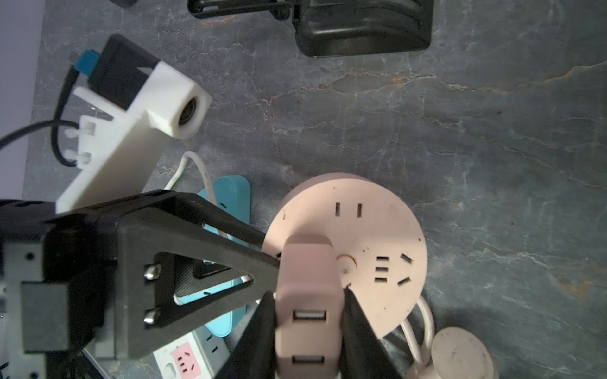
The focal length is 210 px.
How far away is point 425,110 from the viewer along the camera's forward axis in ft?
0.561

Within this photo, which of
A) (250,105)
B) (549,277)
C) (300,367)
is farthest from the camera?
(250,105)

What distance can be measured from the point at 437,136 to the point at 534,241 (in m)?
0.095

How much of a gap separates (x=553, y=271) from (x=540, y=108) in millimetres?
106

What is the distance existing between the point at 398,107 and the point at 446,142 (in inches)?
1.80

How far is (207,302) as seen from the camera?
0.117 meters

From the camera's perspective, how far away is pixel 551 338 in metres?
0.151

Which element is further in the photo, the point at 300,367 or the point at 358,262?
the point at 358,262

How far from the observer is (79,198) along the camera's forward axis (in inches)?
4.25

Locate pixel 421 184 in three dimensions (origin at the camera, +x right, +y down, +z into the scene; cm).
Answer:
(9.7, -0.4, 17.5)

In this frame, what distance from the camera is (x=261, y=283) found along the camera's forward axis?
120 millimetres

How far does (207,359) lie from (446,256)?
0.251m

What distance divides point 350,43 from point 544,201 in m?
0.176

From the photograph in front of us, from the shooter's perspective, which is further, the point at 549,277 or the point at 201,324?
the point at 549,277

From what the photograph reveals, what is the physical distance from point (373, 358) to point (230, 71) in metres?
0.263

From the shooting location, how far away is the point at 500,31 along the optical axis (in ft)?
0.501

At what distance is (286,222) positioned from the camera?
0.118 m

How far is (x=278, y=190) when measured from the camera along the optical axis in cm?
22.0

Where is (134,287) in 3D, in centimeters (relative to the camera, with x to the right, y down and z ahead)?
(-7.8, 4.2, 9.9)

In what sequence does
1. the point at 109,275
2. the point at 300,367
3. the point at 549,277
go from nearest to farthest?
the point at 300,367
the point at 109,275
the point at 549,277

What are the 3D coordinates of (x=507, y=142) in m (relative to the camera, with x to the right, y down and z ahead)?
(0.148, -0.032, 0.154)

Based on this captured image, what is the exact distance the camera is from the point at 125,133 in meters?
0.104

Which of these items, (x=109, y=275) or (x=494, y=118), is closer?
(x=109, y=275)
